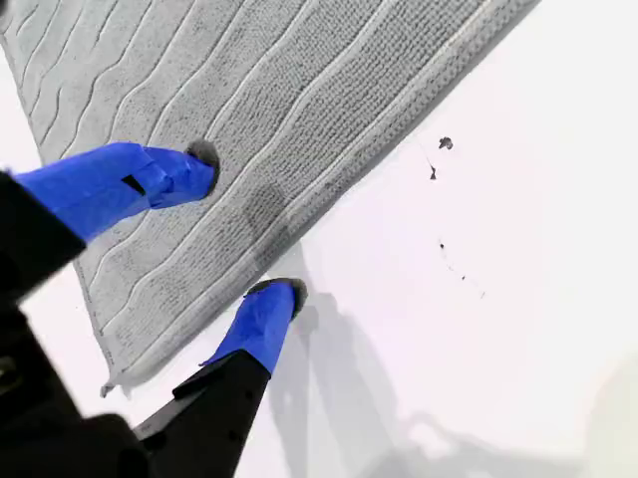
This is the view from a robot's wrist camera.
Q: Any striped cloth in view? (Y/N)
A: Y
